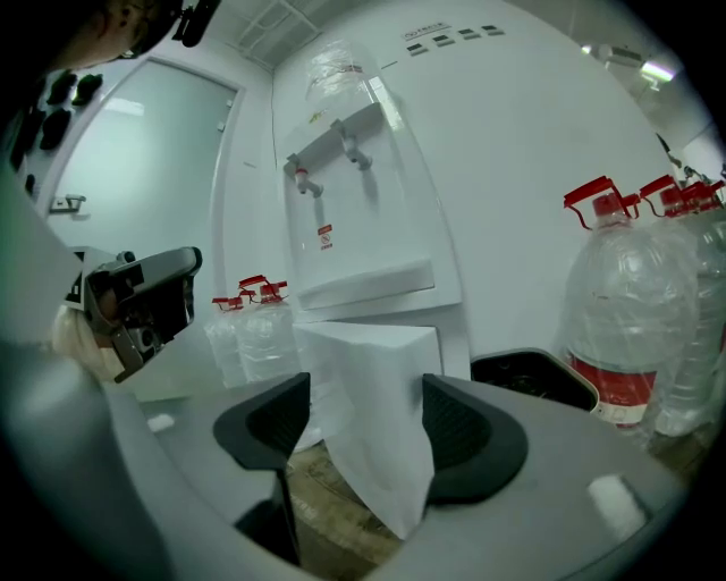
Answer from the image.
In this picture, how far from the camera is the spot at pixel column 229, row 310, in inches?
Around 24.3 inches.
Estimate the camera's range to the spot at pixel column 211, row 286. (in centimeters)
Around 67.2 centimeters.
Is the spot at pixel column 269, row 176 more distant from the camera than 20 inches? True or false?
True.
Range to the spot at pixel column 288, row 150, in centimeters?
Around 31.5 centimeters.
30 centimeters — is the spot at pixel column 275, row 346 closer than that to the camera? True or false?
False.
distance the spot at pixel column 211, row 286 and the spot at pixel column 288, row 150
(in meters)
Around 0.735 meters.
